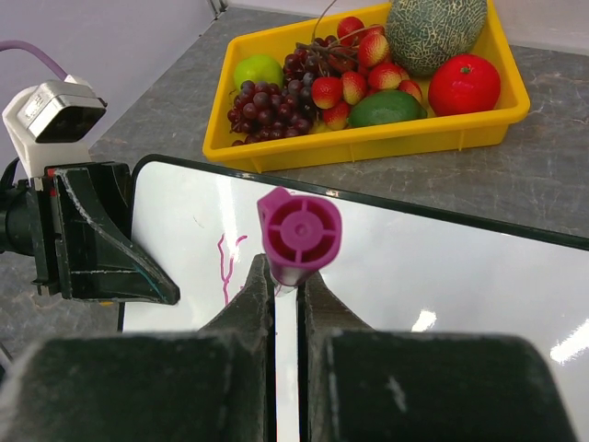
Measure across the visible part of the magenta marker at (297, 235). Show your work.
Actual size ≈ 1.5 cm
Opposite edges: (263, 240), (341, 230)
Size in the image = sqrt((341 - 263)^2 + (240 - 230)^2) = 79 px
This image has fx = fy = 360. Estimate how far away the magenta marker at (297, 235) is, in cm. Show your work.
Distance = focal length * actual size / size in the image = 360 * 1.5 / 79 = 6.8 cm
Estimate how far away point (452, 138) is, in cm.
40.5
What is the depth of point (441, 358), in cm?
3.3
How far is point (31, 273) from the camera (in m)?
0.517
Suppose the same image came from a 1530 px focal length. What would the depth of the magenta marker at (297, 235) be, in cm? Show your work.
Distance = focal length * actual size / size in the image = 1530 * 1.5 / 79 = 29.1 cm
